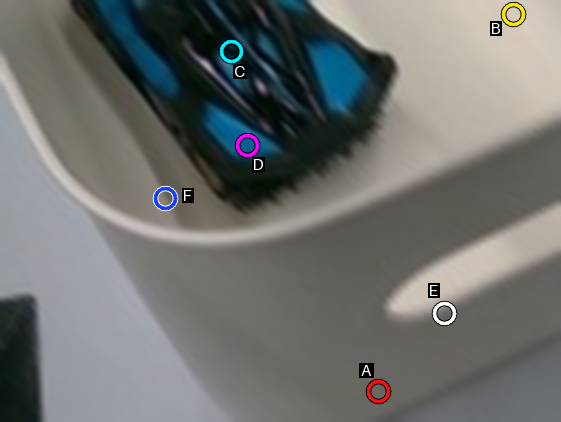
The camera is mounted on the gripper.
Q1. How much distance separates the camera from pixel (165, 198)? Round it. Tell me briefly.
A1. Roughly 12 in.

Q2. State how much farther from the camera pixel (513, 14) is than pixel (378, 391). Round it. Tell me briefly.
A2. Roughly 4 in farther from the camera.

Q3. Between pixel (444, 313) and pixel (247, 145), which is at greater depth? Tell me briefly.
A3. I'd go with pixel (247, 145).

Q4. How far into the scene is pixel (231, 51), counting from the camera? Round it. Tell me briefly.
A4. That's 12 in.

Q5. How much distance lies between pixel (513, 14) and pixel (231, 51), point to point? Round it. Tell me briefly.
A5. Somewhere around 4 in.

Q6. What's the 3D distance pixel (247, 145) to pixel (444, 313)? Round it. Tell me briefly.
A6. My estimate is 4 in.

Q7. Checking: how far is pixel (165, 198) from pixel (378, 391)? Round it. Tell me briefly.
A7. approx 5 in

